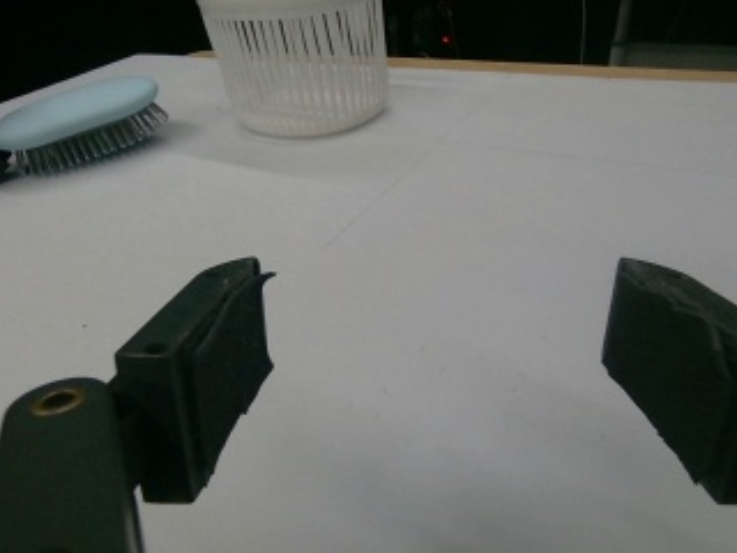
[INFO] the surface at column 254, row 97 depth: 36 centimetres.
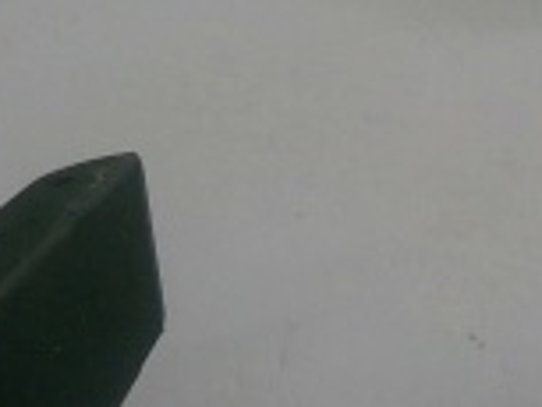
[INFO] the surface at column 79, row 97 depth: 23 centimetres.
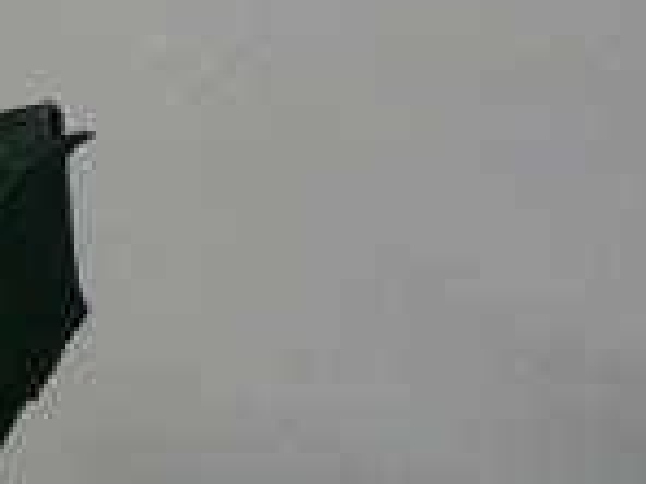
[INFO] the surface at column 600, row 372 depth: 17 centimetres.
